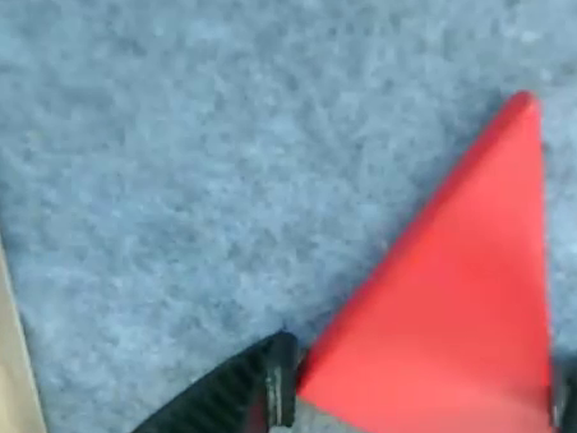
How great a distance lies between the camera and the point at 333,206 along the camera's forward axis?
10.3 cm

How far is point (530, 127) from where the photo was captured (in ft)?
0.284

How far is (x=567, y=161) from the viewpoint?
0.315 feet

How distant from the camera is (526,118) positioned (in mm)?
86

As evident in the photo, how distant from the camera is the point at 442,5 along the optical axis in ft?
0.291

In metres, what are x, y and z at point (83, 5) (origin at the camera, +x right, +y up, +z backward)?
(-0.032, 0.033, -0.094)

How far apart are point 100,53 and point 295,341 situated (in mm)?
61

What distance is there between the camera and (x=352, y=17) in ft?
0.297

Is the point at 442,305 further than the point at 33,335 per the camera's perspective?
No

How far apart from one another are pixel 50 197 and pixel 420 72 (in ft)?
0.224

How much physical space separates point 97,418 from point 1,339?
1.12 inches

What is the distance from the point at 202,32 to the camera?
0.307ft

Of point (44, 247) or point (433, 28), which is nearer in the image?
point (433, 28)

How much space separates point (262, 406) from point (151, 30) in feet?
0.218

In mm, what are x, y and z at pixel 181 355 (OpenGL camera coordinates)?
(-22, -28, -119)

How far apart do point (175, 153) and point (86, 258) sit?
0.093 feet

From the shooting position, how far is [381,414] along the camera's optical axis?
0.360 feet

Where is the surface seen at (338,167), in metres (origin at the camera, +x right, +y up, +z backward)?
(0.009, 0.008, -0.100)

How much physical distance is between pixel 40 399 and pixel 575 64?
0.123 metres

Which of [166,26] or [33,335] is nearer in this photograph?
[166,26]

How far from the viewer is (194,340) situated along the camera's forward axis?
117 millimetres
